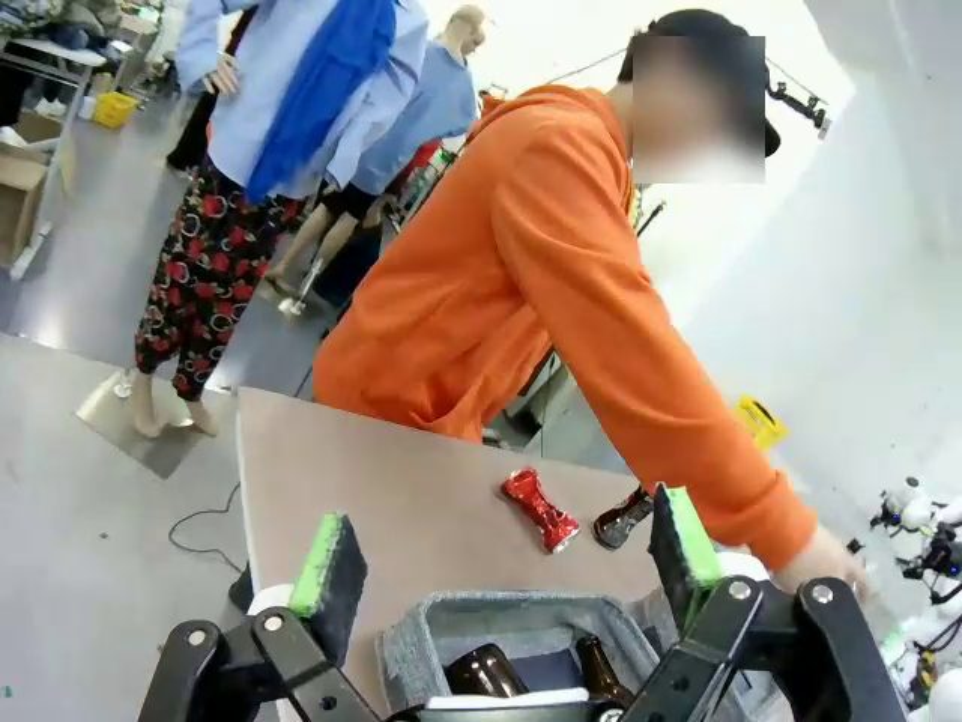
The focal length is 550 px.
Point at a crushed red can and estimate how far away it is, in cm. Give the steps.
Location: (556, 525)
Edges: (512, 473), (567, 543)
Span in the image = √((567 − 512)² + (543 − 473)²) = 89 px
True span ≈ 12.0 cm
Depth = focal length × true span ÷ span in the image = 550 × 12.0 ÷ 89 = 74.2 cm
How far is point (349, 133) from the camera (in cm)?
113.3
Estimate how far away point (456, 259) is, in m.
0.639
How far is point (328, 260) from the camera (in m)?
2.366
